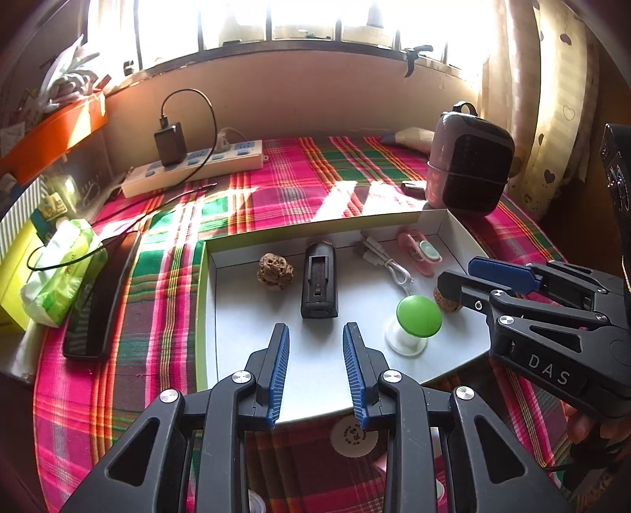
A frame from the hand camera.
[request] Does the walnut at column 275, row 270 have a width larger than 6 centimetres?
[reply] Nope
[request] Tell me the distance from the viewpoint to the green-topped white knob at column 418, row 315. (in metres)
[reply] I'd estimate 0.147 metres.
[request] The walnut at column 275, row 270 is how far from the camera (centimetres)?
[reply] 17.7 centimetres from the camera.
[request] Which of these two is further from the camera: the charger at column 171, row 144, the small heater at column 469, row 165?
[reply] The charger.
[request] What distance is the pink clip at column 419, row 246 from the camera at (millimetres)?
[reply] Close to 205 millimetres.
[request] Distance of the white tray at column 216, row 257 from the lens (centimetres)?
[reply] The white tray at column 216, row 257 sits about 20.1 centimetres away.
